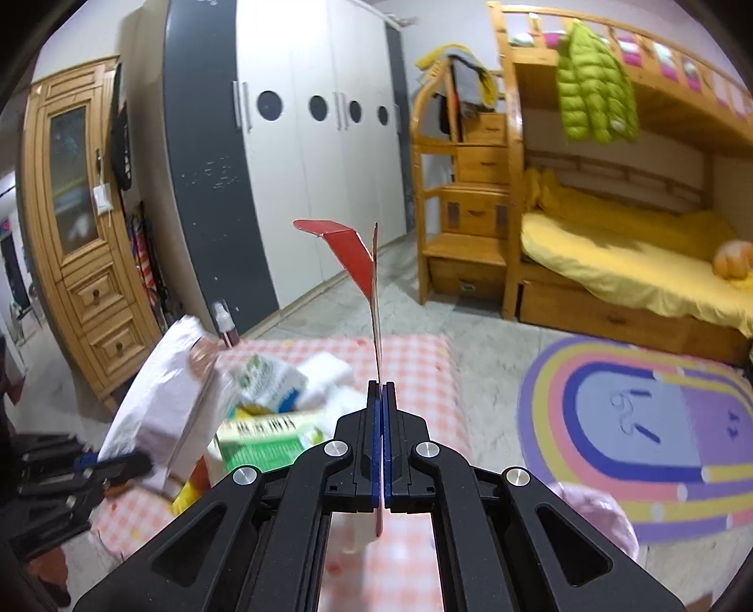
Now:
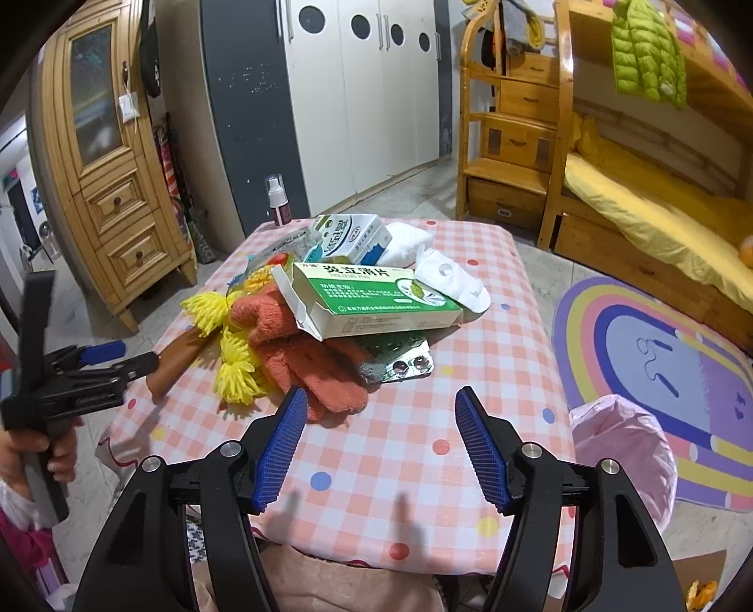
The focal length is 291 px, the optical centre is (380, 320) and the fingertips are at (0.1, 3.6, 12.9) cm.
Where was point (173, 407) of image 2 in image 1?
[144, 515]
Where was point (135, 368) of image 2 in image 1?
[109, 476]
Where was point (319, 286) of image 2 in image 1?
[226, 450]
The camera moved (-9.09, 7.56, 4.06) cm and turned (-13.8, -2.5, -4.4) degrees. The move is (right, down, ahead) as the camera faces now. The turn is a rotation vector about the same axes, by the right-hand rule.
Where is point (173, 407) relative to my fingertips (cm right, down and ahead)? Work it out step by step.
Match in image 1: (144, 515)
Lens distortion: too large to triangulate
Depth by eye ≈ 22.1 cm
Right of the camera ≈ -20.2 cm
Down from the camera ≈ 8.5 cm
From the fingertips = (right, down, depth) - fingertips = (-20.2, 8.5, 22.1) - (0.1, 3.6, 12.9) = (-20.3, 4.9, 9.2) cm
Would the fingertips close on that exact spot? no
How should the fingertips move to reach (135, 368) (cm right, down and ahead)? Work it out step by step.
Match in image 1: (109, 476)
Lens distortion: too large to triangulate
Depth by eye ≈ 17.1 cm
Right of the camera ≈ -19.9 cm
Down from the camera ≈ 3.9 cm
From the fingertips = (right, down, depth) - fingertips = (-19.9, 3.9, 17.1) - (0.1, 3.6, 12.9) = (-20.0, 0.3, 4.2) cm
Would the fingertips close on that exact spot? no
